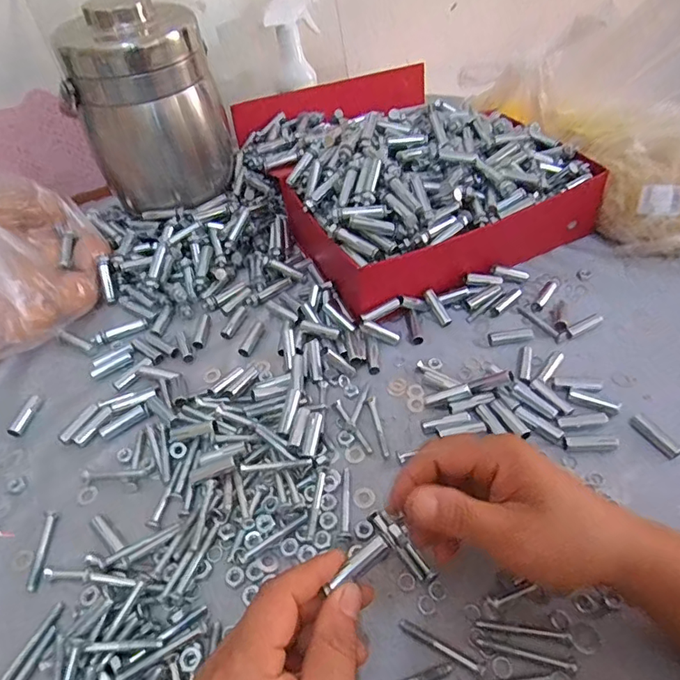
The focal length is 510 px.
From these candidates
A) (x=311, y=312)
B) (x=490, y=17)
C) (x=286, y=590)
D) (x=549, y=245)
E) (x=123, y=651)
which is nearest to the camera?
(x=286, y=590)

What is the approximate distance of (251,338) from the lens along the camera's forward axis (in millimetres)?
503

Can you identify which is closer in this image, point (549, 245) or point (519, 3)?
point (549, 245)

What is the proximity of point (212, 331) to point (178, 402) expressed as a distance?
3.81 inches

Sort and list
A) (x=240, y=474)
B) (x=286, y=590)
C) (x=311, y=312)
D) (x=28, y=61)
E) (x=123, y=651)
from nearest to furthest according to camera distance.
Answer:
(x=286, y=590) → (x=123, y=651) → (x=240, y=474) → (x=311, y=312) → (x=28, y=61)

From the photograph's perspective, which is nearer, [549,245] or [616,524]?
[616,524]

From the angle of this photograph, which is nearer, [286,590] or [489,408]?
[286,590]

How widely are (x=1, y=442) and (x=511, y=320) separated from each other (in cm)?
48.2

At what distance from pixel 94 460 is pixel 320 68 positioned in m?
0.660

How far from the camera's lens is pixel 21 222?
0.561 meters

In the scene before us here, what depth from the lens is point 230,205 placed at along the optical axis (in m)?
0.604

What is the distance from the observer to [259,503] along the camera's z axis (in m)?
0.376

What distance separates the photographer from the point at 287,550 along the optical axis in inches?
14.16

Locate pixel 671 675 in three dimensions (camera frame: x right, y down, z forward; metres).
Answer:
(0.193, 0.196, 0.296)

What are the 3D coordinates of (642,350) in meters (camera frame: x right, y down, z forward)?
(0.274, 0.010, 0.458)

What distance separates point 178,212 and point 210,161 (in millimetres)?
76

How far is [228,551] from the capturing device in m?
0.362

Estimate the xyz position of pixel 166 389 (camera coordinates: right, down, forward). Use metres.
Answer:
(-0.156, 0.045, 0.455)

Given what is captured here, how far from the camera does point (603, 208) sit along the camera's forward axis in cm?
54.3

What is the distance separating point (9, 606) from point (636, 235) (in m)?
0.645

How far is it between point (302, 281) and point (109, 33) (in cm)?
31.2

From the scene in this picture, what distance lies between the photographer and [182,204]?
0.602 meters

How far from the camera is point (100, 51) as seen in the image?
0.505 m
